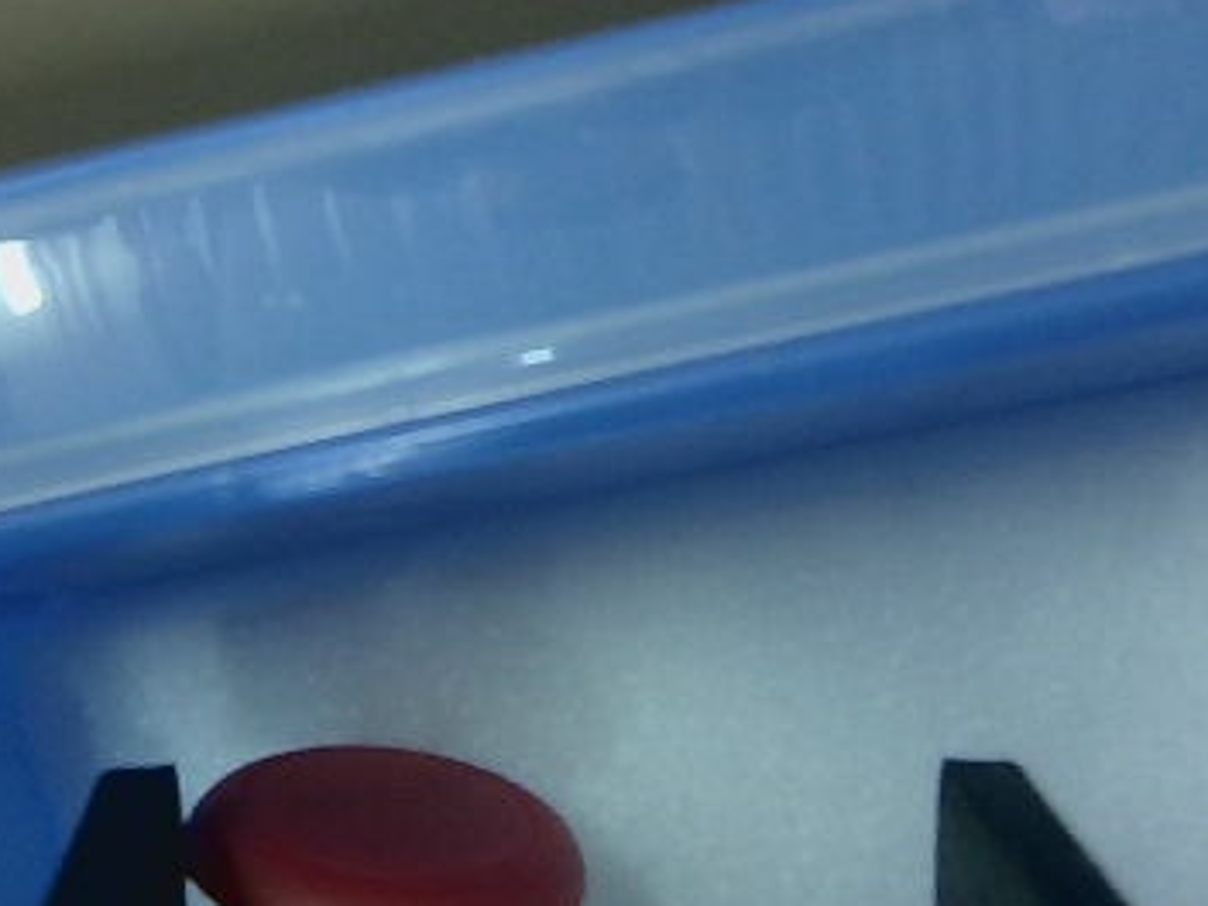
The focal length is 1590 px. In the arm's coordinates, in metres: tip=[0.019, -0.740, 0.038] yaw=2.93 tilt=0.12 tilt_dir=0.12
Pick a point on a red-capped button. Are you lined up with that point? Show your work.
Red-capped button: pixel (386, 866)
Spot straight below the gripper: (551, 832)
Offset right in the picture ≈ -0.014 m
Offset up in the picture ≈ 0.007 m (measured parallel to the ground, though from here the point appears below the landing spot)
Picture right, in the arm's axes = (cos(yaw), sin(yaw)) = (cos(2.93), sin(2.93)) = (-0.978, 0.210)
Picture up, in the arm's axes = (-sin(yaw), cos(yaw)) = (-0.210, -0.978)
Move = offset right × picture right + offset up × picture up = -0.014 × (-0.978, 0.210) + 0.007 × (-0.210, -0.978) = (0.012, -0.010) m
Target = tip + move = (0.019, -0.740) + (0.012, -0.010) = (0.031, -0.750) m
Distance to move = √(0.012² + (-0.010)²) = 0.016 m
Lined up (within 0.02 m)? 0.016 < 0.02, so yes
